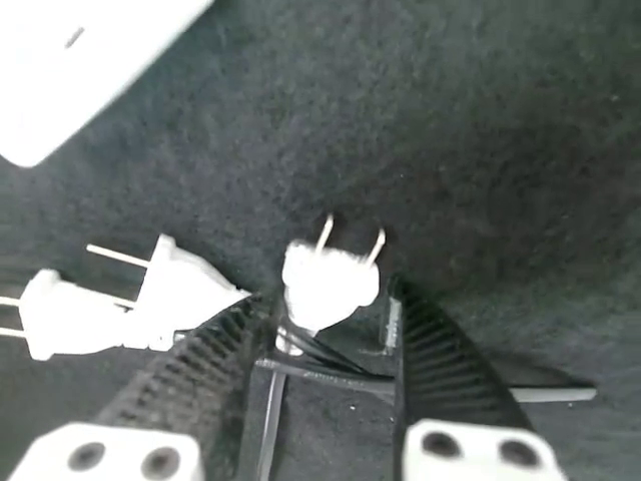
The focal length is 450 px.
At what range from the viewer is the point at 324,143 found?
9.7 cm

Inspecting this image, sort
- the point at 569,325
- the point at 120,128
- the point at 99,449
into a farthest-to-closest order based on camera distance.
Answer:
the point at 569,325
the point at 120,128
the point at 99,449

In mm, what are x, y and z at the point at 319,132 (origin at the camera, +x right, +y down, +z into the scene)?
(1, -21, 96)

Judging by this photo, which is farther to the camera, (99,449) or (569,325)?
(569,325)

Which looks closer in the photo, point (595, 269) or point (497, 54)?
point (497, 54)

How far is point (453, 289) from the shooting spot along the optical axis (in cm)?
12.1

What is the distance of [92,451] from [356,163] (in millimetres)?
73

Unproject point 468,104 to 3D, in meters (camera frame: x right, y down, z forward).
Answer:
(0.030, -0.026, 0.091)

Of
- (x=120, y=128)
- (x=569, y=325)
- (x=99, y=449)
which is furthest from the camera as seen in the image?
(x=569, y=325)

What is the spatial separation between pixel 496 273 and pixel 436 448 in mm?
54

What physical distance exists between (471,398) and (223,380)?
0.162 ft

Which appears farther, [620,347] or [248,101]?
[620,347]

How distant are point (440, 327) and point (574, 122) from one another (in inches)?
2.05

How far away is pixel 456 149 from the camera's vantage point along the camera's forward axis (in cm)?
9.7

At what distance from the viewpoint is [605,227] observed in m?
0.108

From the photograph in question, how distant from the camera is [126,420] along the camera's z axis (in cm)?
8.4

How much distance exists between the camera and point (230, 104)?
93 millimetres

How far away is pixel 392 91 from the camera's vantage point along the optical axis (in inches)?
3.53

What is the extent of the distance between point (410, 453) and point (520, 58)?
73 millimetres

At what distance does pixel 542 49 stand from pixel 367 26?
3.3 centimetres

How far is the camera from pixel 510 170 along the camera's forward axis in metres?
0.100

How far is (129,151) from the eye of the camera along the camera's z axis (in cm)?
10.0

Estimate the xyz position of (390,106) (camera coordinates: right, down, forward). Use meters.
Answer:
(0.015, -0.026, 0.092)
